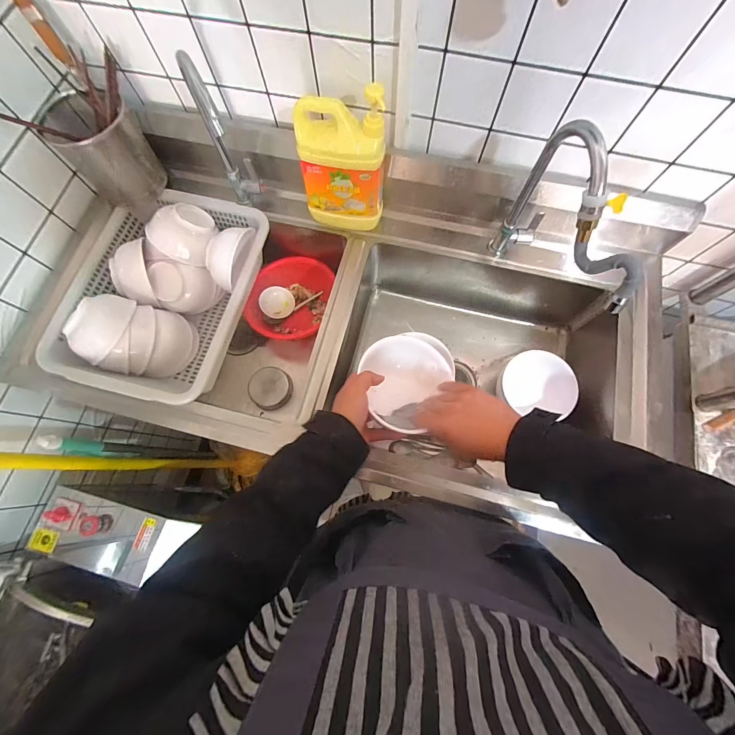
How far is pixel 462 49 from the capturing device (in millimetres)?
491

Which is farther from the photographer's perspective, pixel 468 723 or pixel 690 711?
pixel 690 711

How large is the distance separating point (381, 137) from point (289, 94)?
8.89 inches

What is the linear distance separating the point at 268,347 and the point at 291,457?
50.8 cm

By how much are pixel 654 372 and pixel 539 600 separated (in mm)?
540

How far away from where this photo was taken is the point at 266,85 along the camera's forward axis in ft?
2.031

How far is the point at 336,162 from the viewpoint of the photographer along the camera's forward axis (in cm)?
57.2

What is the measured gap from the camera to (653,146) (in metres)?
0.560

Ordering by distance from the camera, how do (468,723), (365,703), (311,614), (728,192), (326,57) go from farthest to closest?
(728,192) > (326,57) > (311,614) > (365,703) > (468,723)

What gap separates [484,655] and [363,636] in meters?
0.077

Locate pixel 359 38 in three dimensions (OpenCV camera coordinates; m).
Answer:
(-0.013, -0.498, 0.511)

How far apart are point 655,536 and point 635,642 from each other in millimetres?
673

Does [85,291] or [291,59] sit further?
[85,291]

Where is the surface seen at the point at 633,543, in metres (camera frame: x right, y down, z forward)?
(0.241, 0.159, 0.306)

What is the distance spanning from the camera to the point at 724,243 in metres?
0.685

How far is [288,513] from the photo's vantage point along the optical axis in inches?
14.53

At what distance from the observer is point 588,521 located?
33.9 centimetres

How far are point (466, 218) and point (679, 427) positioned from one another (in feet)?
2.030

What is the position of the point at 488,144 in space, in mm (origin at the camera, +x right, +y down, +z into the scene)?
(221, -407, 616)

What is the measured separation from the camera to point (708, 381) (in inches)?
29.04

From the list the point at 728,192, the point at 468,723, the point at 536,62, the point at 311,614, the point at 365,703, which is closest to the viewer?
the point at 468,723

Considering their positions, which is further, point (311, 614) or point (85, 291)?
point (85, 291)

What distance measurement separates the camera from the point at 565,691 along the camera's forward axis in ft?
0.646
